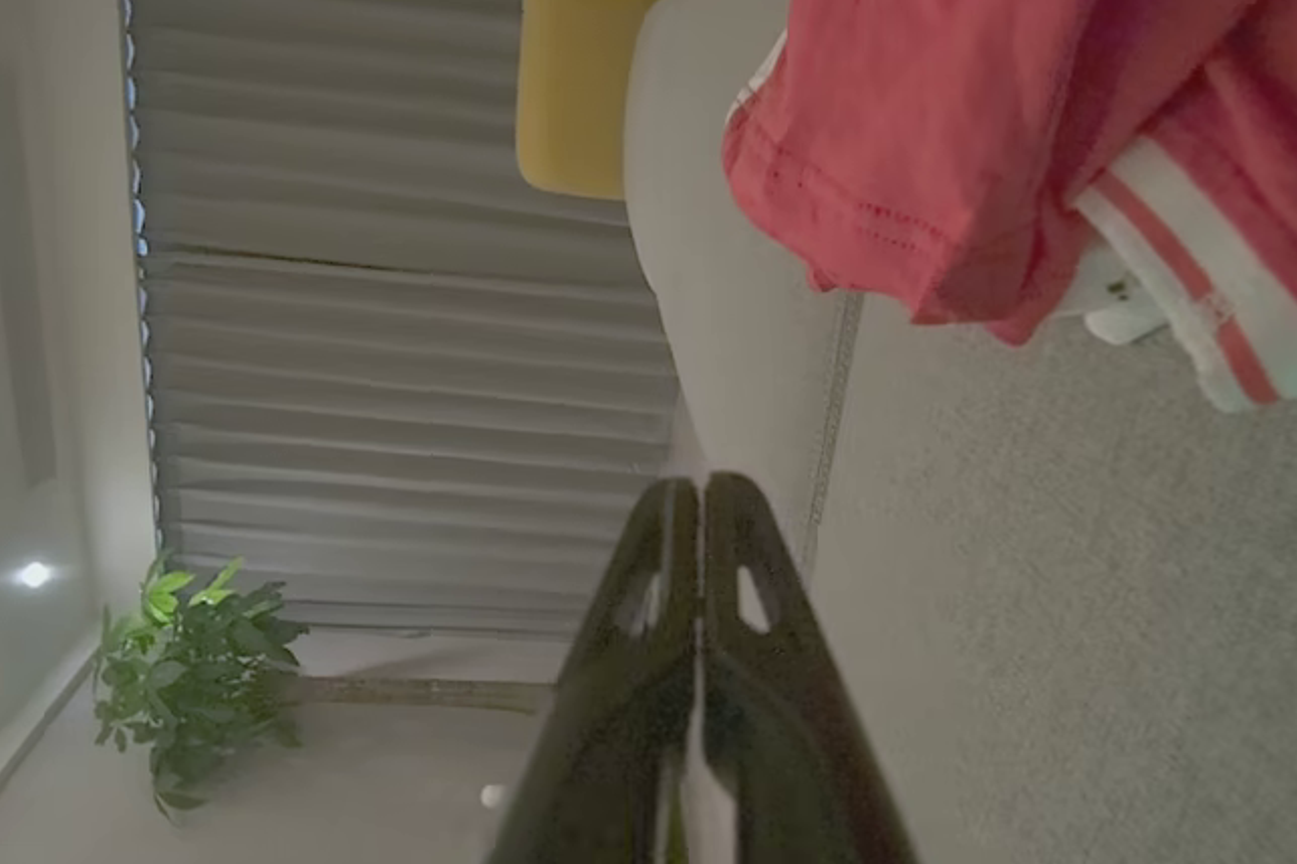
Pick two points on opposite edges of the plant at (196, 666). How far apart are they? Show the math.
Real size ≈ 73.1 cm
Endpoints: (186, 807), (202, 588)
Apparent size = sqrt((202 - 186)^2 + (807 - 588)^2) = 220 px
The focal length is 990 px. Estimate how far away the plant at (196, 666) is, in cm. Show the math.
Depth = focal length * real size / apparent size = 990 * 73.1 / 220 = 328.9 cm
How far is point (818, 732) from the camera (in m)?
0.071
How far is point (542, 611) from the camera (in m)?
4.305
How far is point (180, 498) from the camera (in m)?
3.951
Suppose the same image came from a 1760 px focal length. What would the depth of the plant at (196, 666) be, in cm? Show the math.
Depth = focal length * real size / apparent size = 1760 * 73.1 / 220 = 584.8 cm
